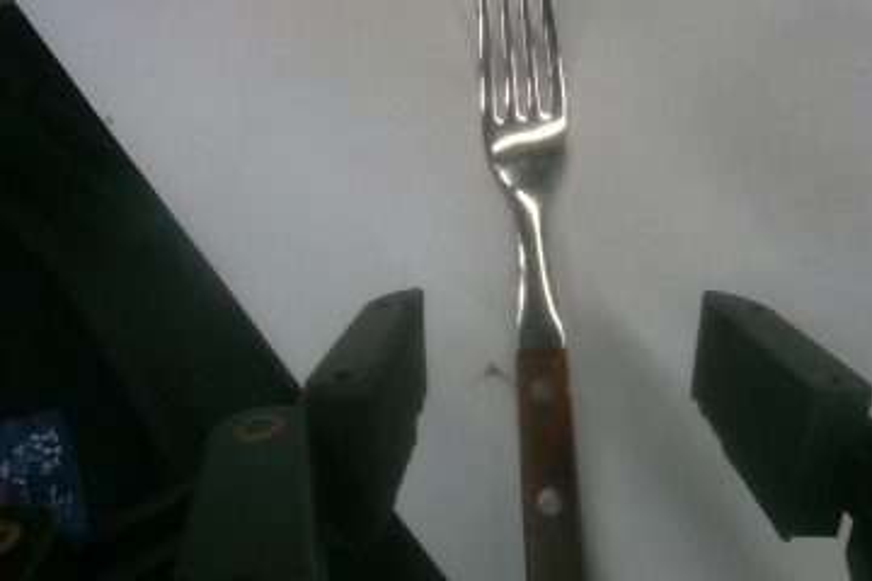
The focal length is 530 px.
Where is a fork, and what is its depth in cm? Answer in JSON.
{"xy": [521, 95], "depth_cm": 15.2}
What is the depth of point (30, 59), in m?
0.17
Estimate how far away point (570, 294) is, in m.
0.14
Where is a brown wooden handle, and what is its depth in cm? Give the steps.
Location: (551, 504)
Opposite edges: (522, 466), (575, 463)
Apparent size = sqrt((575 - 522)^2 + (466 - 463)^2) = 53 px
Physical size ≈ 1.3 cm
Distance = focal length * physical size / apparent size = 530 * 1.3 / 53 = 13.0 cm
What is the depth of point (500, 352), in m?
0.14
